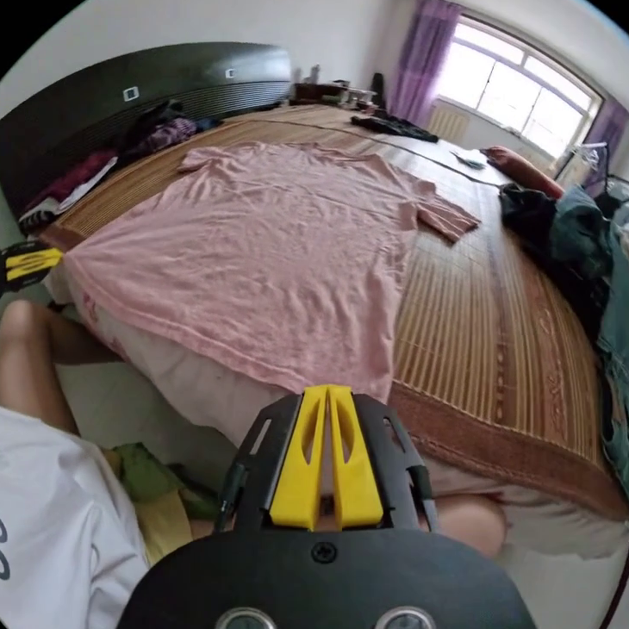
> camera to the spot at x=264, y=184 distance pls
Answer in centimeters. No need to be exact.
Estimated at 68 cm.
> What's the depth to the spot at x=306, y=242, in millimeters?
Roughly 519 mm.
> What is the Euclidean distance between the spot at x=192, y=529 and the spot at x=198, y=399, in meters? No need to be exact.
Best guess: 0.24 m.
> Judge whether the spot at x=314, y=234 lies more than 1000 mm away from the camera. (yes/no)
no
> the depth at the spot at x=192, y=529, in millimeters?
Roughly 280 mm.
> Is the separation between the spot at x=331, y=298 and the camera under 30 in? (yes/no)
yes
